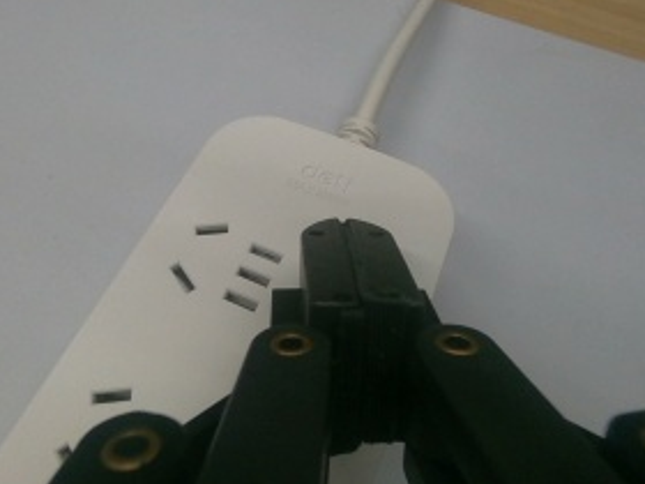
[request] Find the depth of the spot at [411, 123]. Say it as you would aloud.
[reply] seven inches
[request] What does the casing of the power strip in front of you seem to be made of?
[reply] Hard plastic
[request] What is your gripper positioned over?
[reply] The power strip
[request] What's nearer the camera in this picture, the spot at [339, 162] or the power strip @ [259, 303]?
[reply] the power strip @ [259, 303]
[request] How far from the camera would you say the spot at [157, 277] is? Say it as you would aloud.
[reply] four inches
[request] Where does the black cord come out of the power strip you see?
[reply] The cord isn't black; it's white, and it comes out of the far end of the strip.
